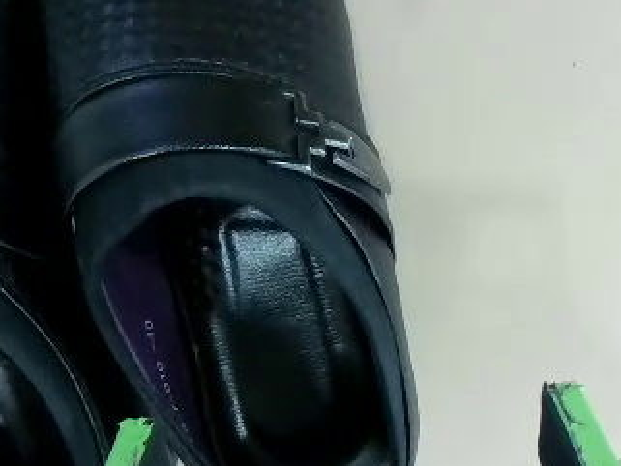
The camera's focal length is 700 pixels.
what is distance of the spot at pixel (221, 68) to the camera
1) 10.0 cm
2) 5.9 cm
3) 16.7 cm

3

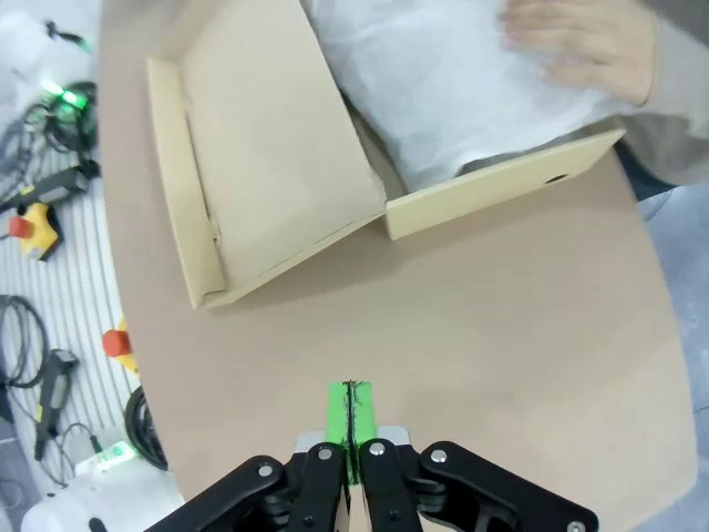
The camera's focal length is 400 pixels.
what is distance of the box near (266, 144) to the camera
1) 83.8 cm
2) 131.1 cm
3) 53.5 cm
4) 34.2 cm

4

